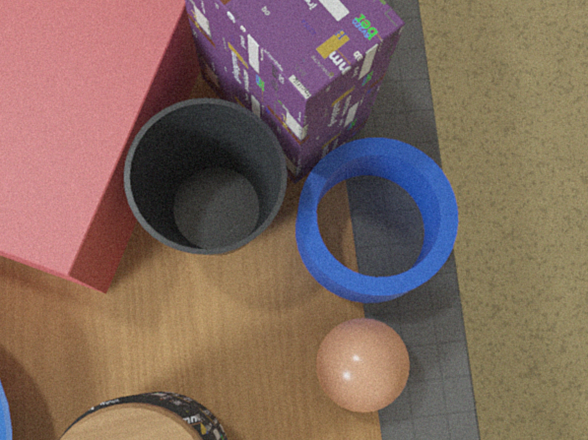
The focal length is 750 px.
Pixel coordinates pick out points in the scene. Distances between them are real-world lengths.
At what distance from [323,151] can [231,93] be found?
0.222 ft

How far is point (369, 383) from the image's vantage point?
1.392ft

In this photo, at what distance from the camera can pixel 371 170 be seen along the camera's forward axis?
1.623 ft

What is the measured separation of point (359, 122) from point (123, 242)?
0.557ft

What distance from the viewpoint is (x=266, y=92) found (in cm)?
39.9

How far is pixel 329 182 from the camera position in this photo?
18.74 inches

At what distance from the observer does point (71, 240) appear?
1.301 ft

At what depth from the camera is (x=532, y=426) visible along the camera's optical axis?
4.052 ft

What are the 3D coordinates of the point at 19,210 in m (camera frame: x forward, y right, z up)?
(0.399, -0.144, 0.005)

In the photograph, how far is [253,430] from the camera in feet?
1.540

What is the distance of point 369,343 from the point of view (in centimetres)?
42.9

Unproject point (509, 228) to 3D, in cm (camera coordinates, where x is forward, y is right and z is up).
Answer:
(130.3, 38.0, -1.5)

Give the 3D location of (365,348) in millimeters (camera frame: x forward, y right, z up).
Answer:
(427, 41, -74)

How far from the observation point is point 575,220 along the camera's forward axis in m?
1.310
